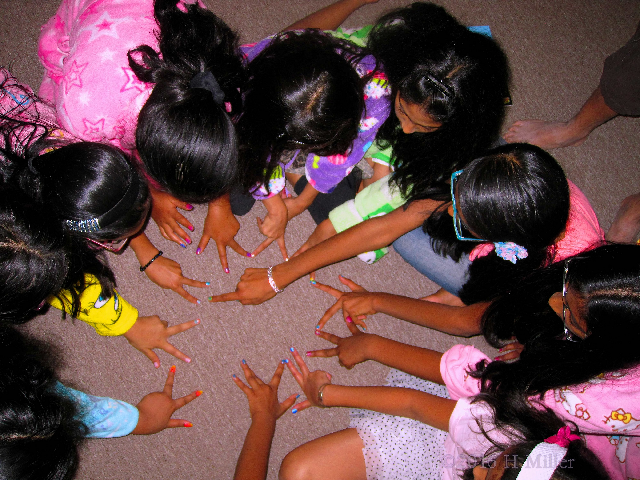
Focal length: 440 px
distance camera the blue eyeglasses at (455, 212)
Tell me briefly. The camera is 0.753m from the blue eyeglasses at (455, 212).
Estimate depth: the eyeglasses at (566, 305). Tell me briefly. Estimated at 0.678m.
